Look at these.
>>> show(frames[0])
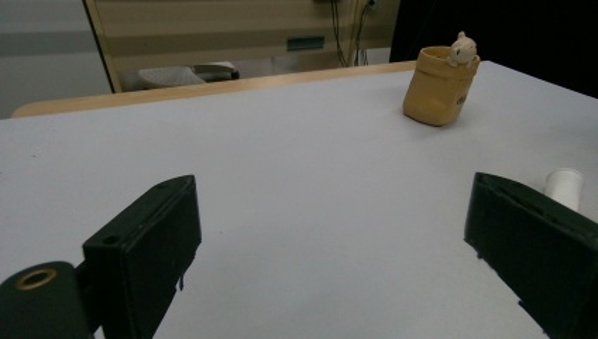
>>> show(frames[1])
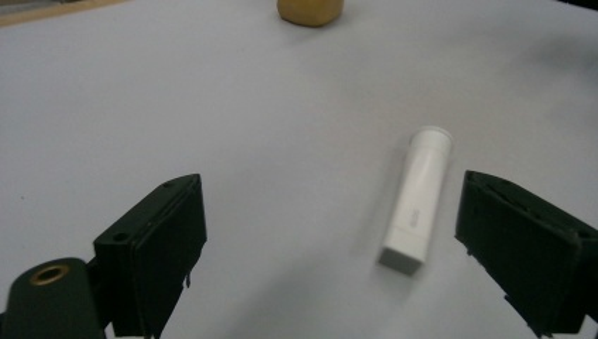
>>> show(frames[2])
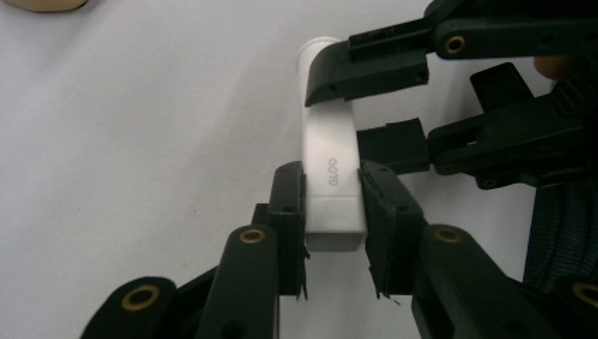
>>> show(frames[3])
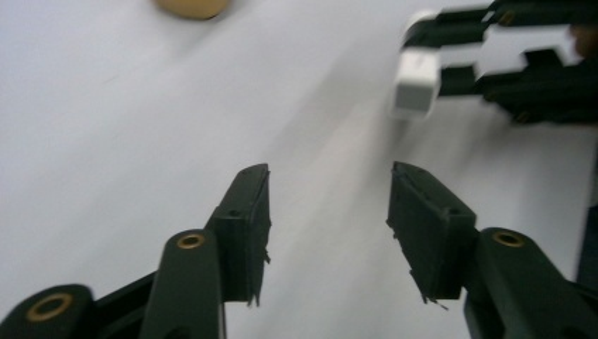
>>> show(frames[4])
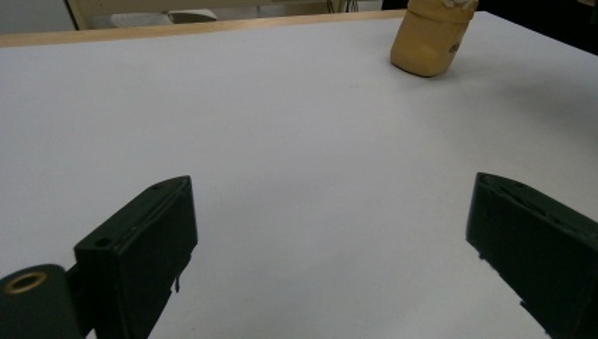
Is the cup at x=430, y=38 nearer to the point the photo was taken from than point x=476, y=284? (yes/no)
No

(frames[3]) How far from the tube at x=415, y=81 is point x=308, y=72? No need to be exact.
About 115 mm

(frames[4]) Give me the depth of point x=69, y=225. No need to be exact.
About 169 mm

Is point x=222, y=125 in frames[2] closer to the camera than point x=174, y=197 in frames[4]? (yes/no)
No

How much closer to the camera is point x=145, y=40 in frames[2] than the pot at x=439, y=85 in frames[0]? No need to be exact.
152 mm

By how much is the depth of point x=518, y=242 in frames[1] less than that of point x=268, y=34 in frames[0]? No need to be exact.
1387 mm

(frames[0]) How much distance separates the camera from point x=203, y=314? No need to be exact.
About 174 mm

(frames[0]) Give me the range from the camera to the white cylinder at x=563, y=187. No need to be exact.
About 255 mm

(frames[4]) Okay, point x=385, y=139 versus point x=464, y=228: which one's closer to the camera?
Point x=464, y=228

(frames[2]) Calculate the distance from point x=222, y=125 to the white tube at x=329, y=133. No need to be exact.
About 110 mm

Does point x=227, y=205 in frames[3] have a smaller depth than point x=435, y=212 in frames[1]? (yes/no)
Yes

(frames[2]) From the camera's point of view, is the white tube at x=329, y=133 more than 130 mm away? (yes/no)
No

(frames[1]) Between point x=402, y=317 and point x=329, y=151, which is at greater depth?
Point x=329, y=151

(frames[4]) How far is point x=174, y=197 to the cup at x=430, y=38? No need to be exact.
About 330 mm

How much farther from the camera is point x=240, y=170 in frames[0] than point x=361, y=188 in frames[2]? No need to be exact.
197 mm

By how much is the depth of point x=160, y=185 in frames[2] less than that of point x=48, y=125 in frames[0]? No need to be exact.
157 mm

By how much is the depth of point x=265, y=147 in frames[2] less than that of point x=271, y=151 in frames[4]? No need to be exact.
46 mm

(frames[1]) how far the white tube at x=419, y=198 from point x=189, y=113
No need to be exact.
About 168 mm

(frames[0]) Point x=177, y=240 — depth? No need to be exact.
About 77 mm

